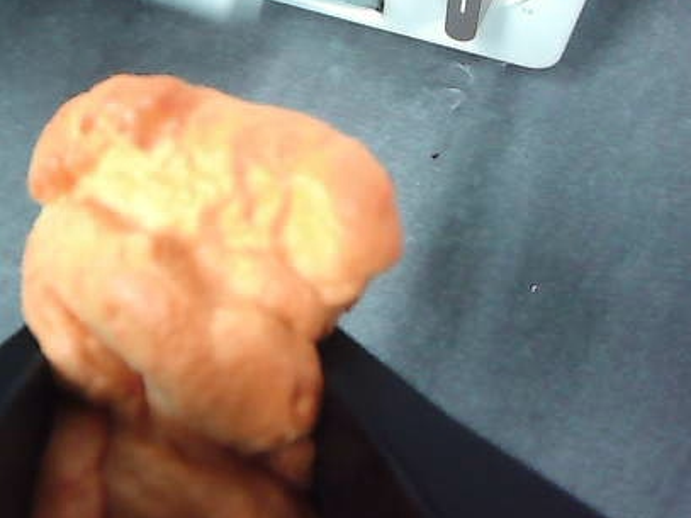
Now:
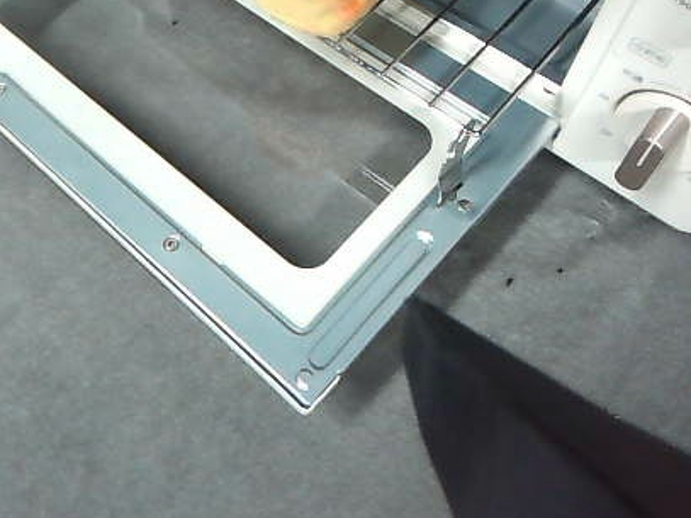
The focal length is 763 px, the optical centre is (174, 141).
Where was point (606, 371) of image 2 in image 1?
[511, 241]
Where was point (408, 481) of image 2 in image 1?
hidden
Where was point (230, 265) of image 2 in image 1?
hidden
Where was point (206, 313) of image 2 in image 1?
hidden
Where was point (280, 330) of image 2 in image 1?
hidden
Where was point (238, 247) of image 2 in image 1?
hidden
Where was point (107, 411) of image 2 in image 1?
hidden
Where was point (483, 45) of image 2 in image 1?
out of view
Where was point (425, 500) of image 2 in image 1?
hidden
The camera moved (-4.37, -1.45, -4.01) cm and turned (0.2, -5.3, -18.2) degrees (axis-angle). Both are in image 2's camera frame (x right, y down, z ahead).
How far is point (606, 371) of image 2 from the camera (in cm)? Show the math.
Match in image 1: (511, 241)
Lens distortion: small
Corrected for the turn = (511, 241) rotated by (-0.2, 5.3, 18.2) degrees = (546, 364)
Shift in x = 546 - 606 = -60 px
Pixels from centre = 546 - 174 = 372 px
Depth = (focal length · move right - pixels from centre · move ahead) / shift = (763 · (-4.37) - 372 · (-4.01)) / (-60) = (-3334.31 - (-1491.72)) / (-60) = -1842.59 / (-60) = 30.7 cm
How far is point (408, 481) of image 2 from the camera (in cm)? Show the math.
Match in image 1: hidden, so can't triangulate
Estimated depth ≈ 30.1 cm
